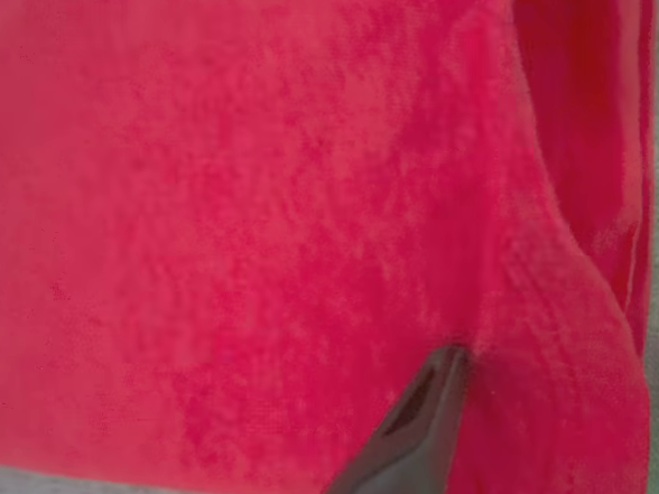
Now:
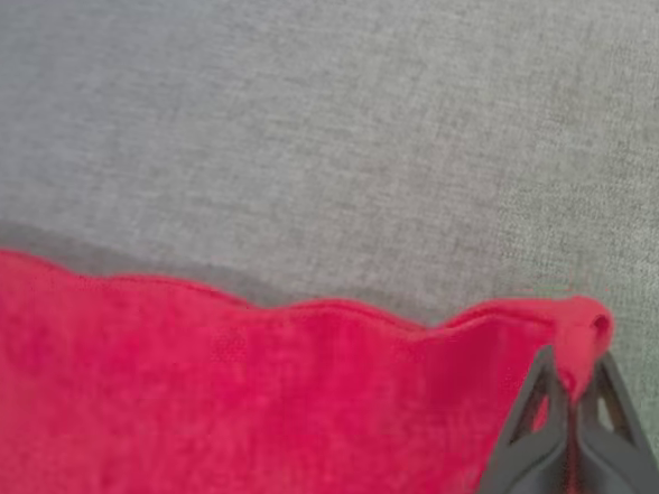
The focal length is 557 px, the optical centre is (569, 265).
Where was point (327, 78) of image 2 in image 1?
out of view
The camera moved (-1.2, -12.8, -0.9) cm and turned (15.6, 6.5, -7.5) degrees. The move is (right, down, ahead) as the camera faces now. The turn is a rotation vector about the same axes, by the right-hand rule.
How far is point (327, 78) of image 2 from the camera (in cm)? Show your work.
Same point in image 1: out of view, so can't triangulate
Depth by eye ≈ 16.1 cm
